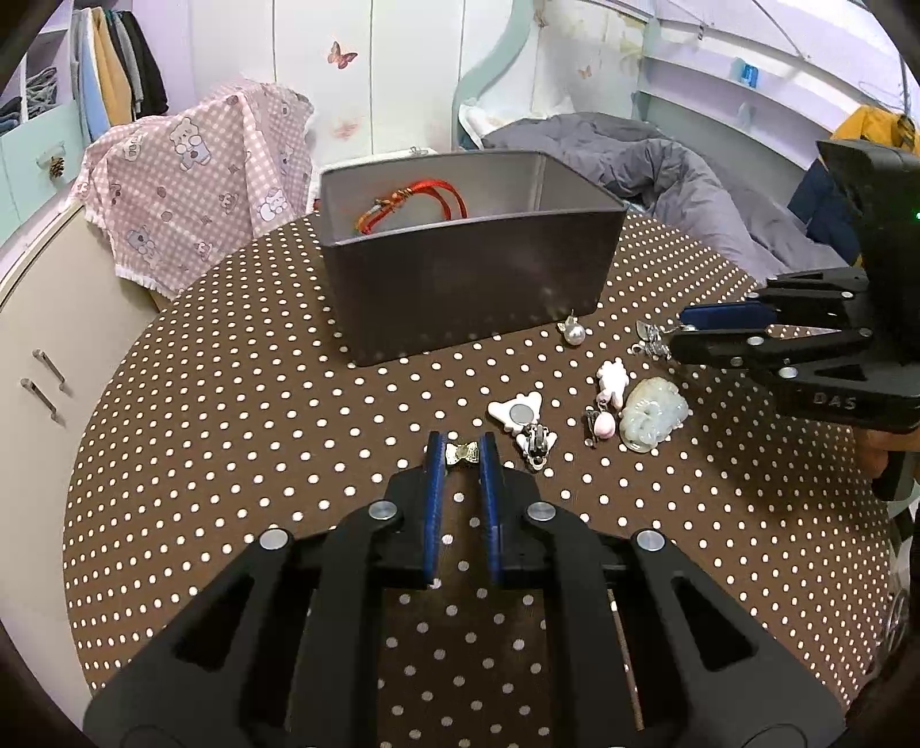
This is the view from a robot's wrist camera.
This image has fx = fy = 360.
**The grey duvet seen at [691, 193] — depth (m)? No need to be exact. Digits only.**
0.71

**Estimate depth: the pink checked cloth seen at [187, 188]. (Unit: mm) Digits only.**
572

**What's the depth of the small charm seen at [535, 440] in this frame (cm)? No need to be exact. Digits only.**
13

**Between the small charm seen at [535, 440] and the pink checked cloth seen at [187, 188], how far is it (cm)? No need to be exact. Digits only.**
90

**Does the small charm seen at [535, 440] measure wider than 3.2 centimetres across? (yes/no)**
no

